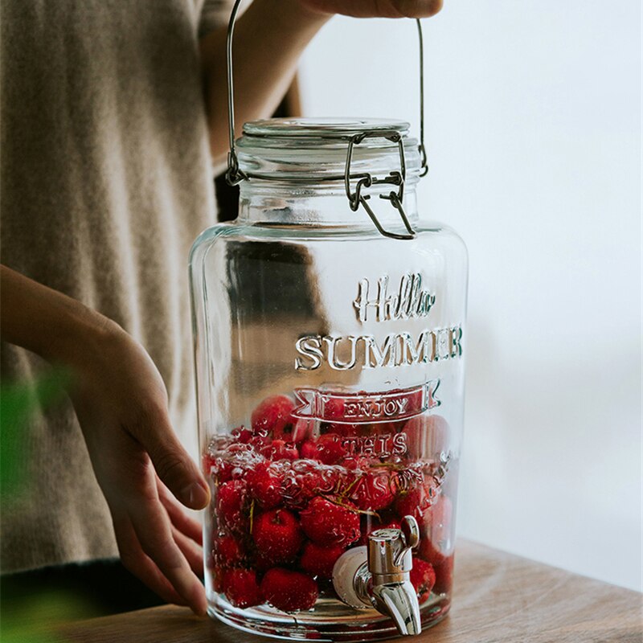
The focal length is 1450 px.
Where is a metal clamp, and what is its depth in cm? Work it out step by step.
Position in the image: (372, 181)
Endpoints: (366, 130), (392, 238)
Apparent span = √((392 − 366)² + (238 − 130)²) = 111 px
True span ≈ 6.2 cm
Depth = focal length × true span / apparent span = 1450 × 6.2 / 111 = 81.0 cm
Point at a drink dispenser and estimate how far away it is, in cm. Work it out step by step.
Position in the image: (329, 383)
Endpoints: (238, 2), (334, 639)
Apparent span = √((334 − 238)² + (639 − 2)²) = 644 px
True span ≈ 37.0 cm
Depth = focal length × true span / apparent span = 1450 × 37.0 / 644 = 83.3 cm
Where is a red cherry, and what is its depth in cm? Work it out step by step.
Position in the image: (288, 590)
Endpoints: (261, 581), (316, 598)
Apparent span = √((316 − 261)² + (598 − 581)²) = 58 px
True span ≈ 3.2 cm
Depth = focal length × true span / apparent span = 1450 × 3.2 / 58 = 80.0 cm
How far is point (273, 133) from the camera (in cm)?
83.1
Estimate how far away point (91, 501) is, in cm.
106.5
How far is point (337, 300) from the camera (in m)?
0.83
